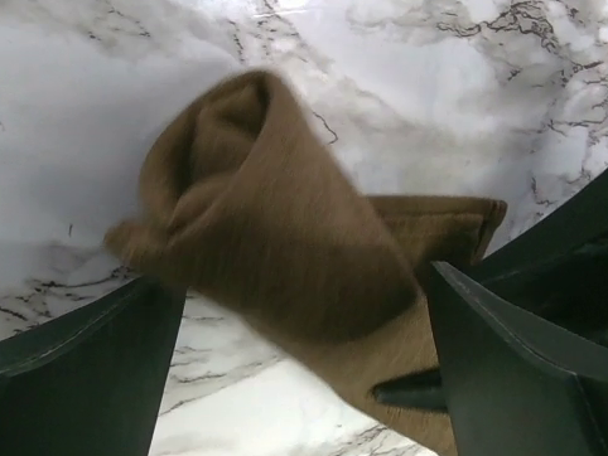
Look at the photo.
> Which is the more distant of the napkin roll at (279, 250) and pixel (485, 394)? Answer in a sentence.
Of the pair the napkin roll at (279, 250) and pixel (485, 394), the one farther out is the napkin roll at (279, 250).
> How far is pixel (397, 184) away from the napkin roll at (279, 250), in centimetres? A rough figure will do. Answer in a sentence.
The actual distance between pixel (397, 184) and the napkin roll at (279, 250) is close to 7 centimetres.
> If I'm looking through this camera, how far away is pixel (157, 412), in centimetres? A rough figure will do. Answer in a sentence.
The estimated depth of pixel (157, 412) from the camera is 13 centimetres.
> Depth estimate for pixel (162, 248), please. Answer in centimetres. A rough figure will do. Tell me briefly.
Pixel (162, 248) is at a depth of 13 centimetres.
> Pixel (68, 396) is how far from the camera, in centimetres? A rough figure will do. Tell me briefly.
In camera coordinates, pixel (68, 396) has a depth of 9 centimetres.
